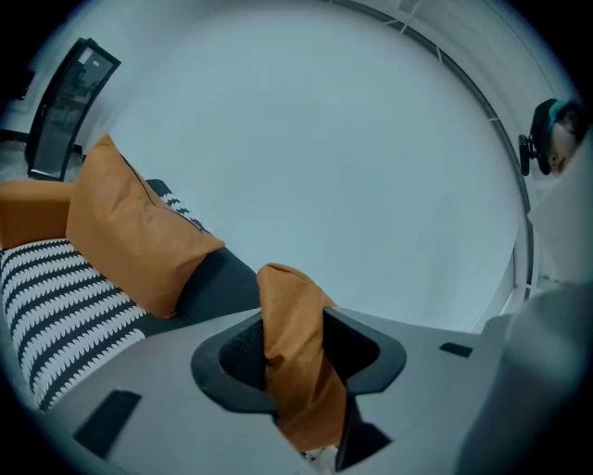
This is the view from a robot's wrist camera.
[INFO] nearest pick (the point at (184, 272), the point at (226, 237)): The point at (184, 272).
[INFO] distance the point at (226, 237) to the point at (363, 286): 0.55 m.
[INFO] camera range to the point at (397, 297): 0.50 m.
